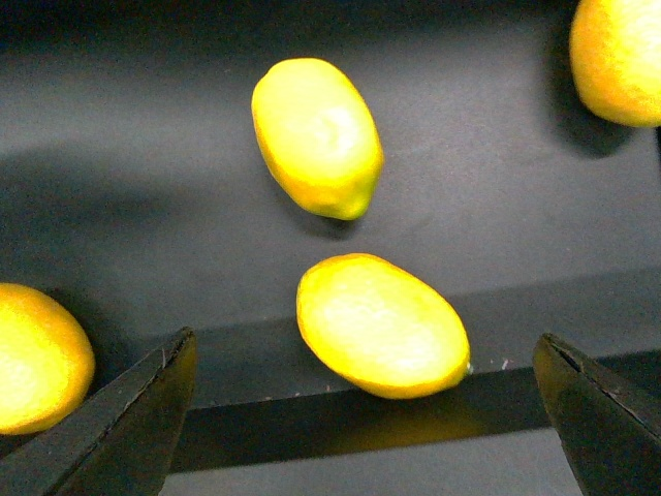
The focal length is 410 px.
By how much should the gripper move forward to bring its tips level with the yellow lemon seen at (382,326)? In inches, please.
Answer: I'd say 2.2 inches.
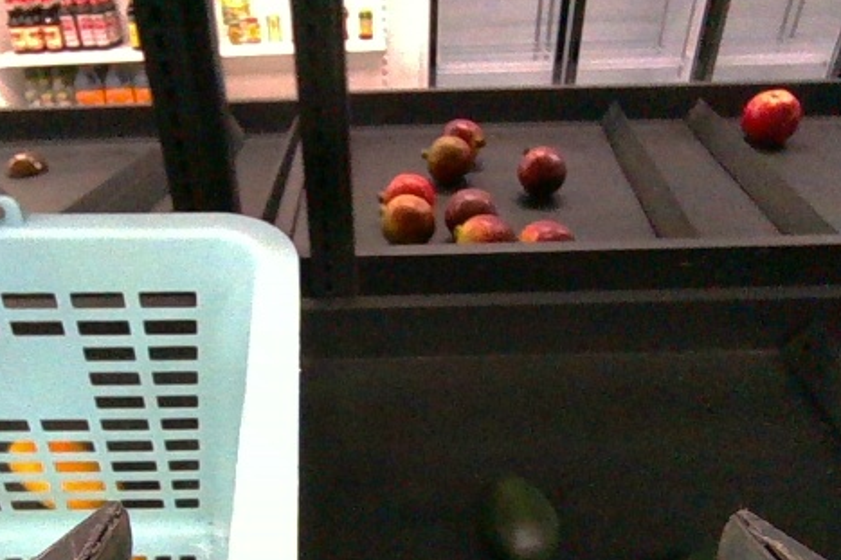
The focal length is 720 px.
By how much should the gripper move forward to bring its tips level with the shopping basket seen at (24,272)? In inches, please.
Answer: I'd say 8.1 inches.
